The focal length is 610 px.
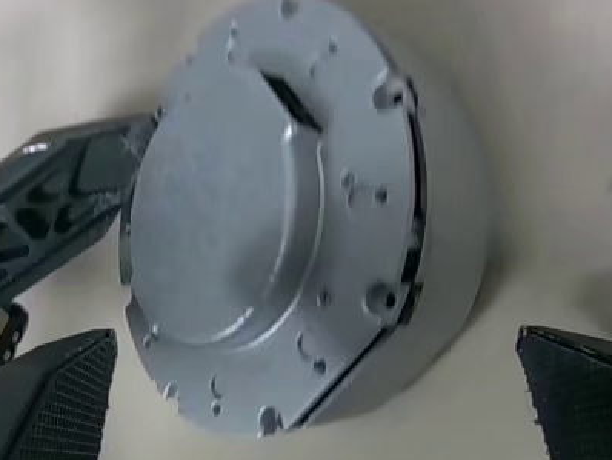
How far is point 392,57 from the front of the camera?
0.363 feet

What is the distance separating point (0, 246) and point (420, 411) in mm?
110

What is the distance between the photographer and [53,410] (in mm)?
69

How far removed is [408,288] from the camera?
0.10 m

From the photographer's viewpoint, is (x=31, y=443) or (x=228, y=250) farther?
(x=228, y=250)

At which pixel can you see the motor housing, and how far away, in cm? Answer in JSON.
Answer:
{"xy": [437, 242], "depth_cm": 10.7}

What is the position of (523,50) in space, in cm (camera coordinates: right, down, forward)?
(4.2, -3.5, 12.6)

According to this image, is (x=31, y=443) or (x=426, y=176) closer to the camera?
(x=31, y=443)

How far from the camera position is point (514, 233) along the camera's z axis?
0.12 meters

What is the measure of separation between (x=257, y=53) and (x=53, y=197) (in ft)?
0.21

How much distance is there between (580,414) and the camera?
3.29 inches

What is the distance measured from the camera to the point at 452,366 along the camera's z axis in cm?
12.8

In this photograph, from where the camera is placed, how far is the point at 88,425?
8.2 cm

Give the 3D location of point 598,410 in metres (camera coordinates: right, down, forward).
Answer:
(0.038, 0.023, 0.079)

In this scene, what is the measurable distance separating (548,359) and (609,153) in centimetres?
4.4

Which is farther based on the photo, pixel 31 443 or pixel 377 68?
pixel 377 68

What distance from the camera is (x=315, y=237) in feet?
0.37

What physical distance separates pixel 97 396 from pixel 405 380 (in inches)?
2.63
